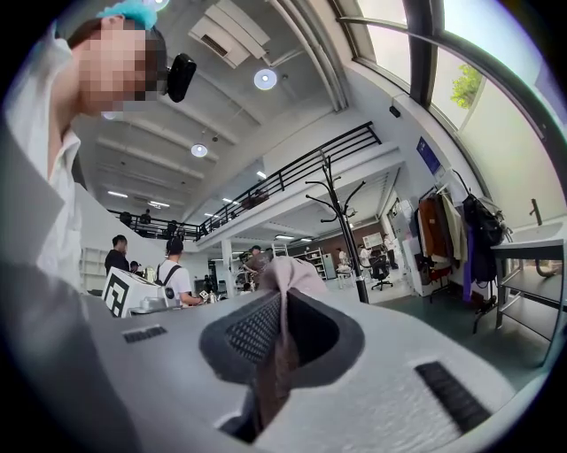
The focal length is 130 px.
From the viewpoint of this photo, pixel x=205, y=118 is 344 centimetres away.
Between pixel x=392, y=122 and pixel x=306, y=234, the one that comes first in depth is pixel x=392, y=122.
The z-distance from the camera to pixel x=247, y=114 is 376 centimetres.
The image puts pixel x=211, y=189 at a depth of 566 centimetres.
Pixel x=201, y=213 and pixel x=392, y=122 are 875 centimetres apart.
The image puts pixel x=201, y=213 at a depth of 713 centimetres.
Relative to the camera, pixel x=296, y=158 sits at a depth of 345 centimetres.
